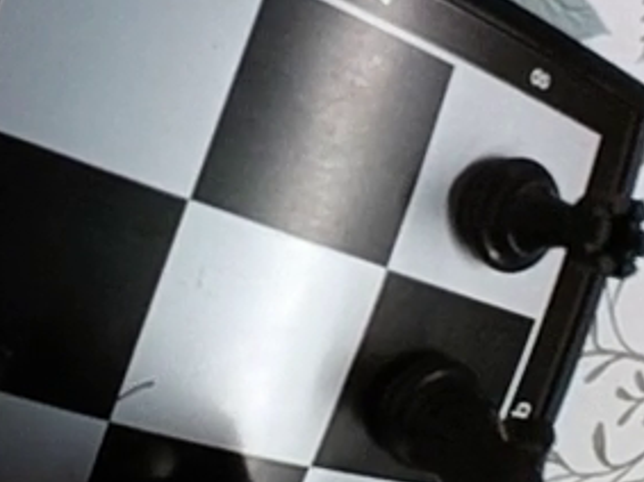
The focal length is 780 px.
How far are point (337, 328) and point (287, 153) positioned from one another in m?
0.026

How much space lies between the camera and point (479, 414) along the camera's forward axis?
106mm

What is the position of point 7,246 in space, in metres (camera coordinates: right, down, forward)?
(-0.038, 0.001, 0.089)

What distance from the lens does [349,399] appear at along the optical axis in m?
0.114

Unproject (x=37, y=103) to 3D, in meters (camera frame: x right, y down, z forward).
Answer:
(-0.034, -0.016, 0.088)

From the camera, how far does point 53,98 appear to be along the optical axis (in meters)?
0.089

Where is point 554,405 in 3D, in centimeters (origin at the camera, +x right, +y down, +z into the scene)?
(4.1, 2.9, 13.3)

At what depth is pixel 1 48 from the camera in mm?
85

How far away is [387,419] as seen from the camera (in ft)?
0.374

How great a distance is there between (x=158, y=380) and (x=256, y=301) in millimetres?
17

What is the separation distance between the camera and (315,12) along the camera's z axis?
101 millimetres

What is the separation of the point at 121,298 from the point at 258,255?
1.9 centimetres

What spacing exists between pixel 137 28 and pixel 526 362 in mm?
82

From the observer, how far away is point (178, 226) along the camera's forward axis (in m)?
0.098

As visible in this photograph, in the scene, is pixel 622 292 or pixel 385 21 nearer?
pixel 385 21

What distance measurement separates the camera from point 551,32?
0.120 meters

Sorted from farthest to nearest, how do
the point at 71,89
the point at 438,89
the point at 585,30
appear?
the point at 585,30 → the point at 438,89 → the point at 71,89

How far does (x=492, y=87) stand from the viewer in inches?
4.56

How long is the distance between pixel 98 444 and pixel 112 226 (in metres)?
0.030

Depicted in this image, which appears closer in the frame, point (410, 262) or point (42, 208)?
point (42, 208)

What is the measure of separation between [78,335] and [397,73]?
0.056 m

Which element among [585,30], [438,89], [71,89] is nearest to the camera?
[71,89]

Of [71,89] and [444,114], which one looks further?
[444,114]
